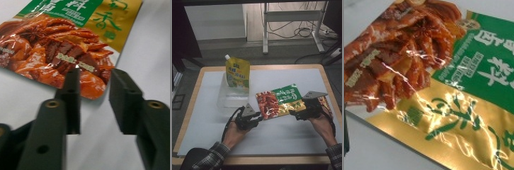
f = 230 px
[request] In the actual world, the spot at pixel (459, 101) is how far from the packet at (480, 98)?
[reply] Approximately 0.6 in
[request] Less than 4 in between the lens and the packet at (480, 98)? (Y/N)
[reply] N
[request] Tell me how far into the scene the spot at pixel (372, 164) sits, measured from the camera.
[reply] Approximately 6.6 in
